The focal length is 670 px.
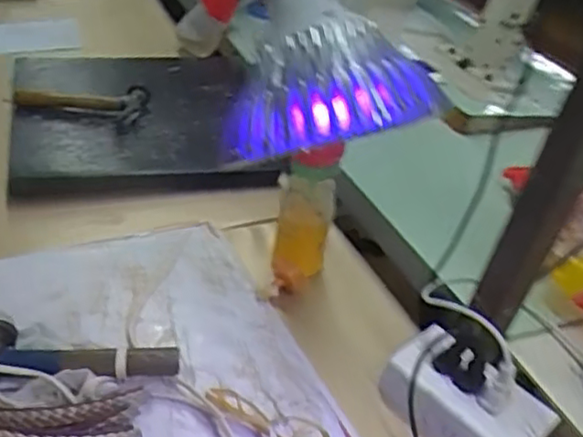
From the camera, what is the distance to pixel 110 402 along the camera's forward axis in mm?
480

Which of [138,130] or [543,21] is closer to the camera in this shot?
[138,130]

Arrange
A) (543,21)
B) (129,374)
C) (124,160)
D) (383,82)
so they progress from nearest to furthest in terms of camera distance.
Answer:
(383,82)
(129,374)
(124,160)
(543,21)

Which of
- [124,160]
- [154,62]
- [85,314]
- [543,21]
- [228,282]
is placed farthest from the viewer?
[543,21]

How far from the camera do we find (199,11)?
3.210ft

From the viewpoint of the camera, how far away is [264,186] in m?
0.77

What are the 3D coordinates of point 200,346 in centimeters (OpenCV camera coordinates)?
(-7.9, 11.2, 57.1)

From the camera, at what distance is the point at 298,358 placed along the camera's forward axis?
0.57m

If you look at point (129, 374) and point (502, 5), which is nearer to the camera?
point (129, 374)

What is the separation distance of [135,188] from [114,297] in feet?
0.54

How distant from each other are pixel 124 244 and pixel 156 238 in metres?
0.04

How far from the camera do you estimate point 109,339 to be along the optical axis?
1.785ft

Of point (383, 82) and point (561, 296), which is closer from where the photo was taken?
point (383, 82)

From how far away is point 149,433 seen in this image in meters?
0.50

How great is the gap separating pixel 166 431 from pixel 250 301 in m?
0.15

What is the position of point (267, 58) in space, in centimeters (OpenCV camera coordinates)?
(-0.9, -5.8, 24.5)

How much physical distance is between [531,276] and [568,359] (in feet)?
0.32

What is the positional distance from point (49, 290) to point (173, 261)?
119mm

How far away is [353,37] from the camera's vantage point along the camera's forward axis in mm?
249

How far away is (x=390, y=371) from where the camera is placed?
0.54 m

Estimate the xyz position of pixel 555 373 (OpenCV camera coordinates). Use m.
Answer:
(0.215, 0.127, 0.560)

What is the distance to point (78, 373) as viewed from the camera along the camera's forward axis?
495 mm

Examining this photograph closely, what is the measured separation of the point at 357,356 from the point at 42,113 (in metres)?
0.46
